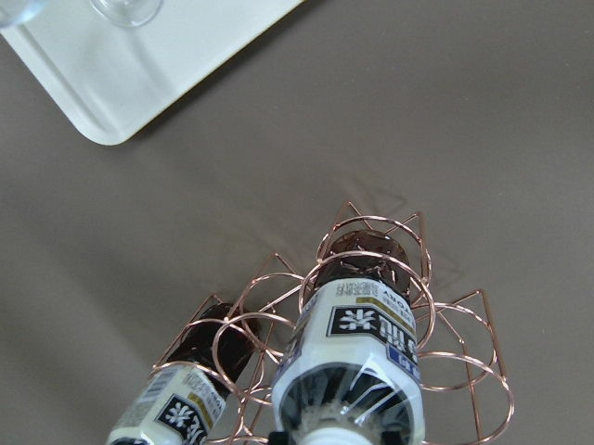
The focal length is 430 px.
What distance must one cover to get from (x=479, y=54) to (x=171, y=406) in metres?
0.33

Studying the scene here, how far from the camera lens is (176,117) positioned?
1.201ft

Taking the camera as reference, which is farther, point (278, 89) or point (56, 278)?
point (56, 278)

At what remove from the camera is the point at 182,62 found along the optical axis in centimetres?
34.5

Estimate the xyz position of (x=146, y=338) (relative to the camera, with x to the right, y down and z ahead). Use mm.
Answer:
(-166, 129, 469)

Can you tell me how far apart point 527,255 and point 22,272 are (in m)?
0.50

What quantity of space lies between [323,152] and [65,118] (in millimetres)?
233

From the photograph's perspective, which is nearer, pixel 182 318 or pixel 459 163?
pixel 459 163

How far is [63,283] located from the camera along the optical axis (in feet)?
1.50

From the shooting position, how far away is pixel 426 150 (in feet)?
1.12

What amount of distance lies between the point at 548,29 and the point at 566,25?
12mm

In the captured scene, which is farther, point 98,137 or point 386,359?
point 98,137

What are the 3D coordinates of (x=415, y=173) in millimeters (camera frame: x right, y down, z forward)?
(96, -39, 351)

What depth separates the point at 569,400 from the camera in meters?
0.41

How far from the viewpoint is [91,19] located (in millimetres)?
344

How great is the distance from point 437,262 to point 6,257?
1.446 feet

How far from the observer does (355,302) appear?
0.21m

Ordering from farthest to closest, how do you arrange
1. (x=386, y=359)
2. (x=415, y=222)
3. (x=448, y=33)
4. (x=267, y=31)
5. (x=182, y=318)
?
(x=182, y=318), (x=415, y=222), (x=267, y=31), (x=448, y=33), (x=386, y=359)

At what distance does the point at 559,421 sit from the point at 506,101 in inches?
12.69

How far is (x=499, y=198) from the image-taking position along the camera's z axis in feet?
1.14

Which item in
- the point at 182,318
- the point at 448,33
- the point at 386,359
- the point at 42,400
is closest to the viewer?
the point at 386,359

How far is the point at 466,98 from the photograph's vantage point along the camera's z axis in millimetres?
323

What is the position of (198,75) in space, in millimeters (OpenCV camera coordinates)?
(-81, -118, 347)
